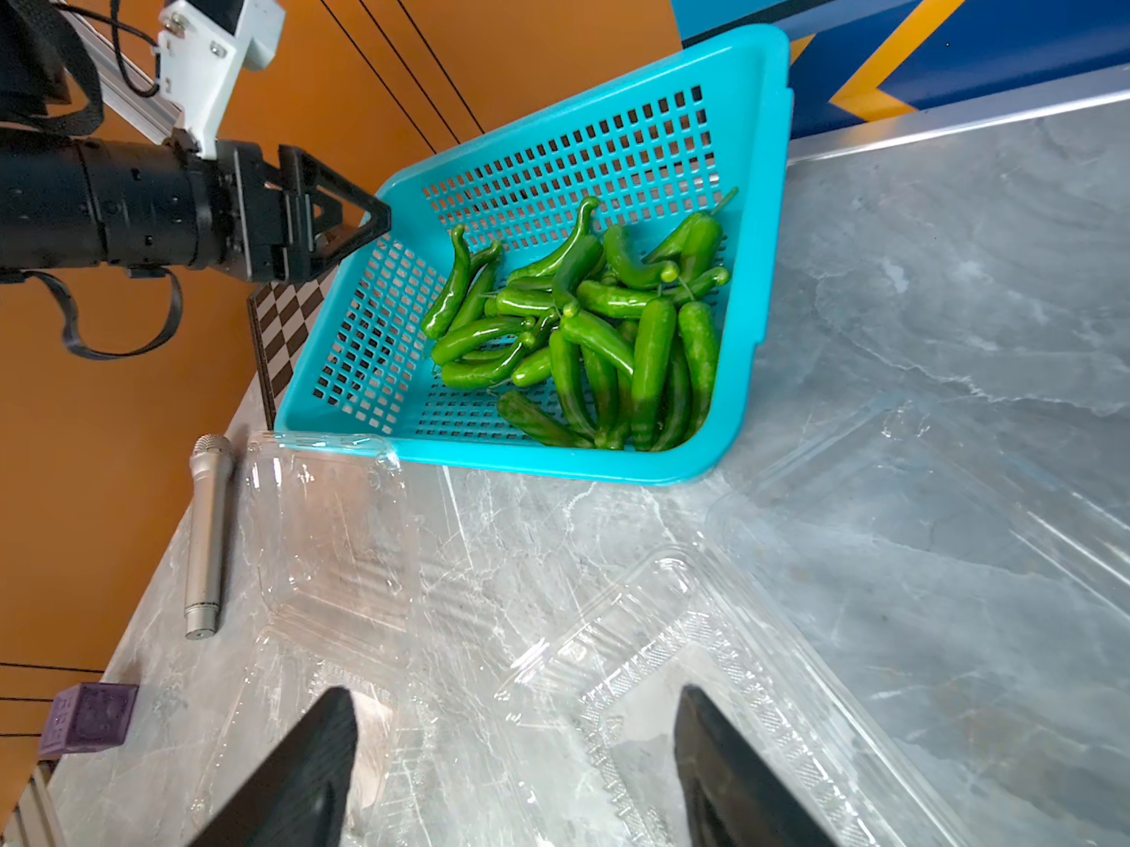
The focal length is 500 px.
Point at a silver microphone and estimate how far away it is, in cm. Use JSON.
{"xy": [213, 461], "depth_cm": 59.9}
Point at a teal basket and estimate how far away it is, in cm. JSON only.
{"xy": [680, 133], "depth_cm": 33.5}
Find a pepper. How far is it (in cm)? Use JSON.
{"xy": [518, 409], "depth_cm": 37.1}
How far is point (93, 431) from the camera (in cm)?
60.7
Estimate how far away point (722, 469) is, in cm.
29.8
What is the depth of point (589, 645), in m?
0.299
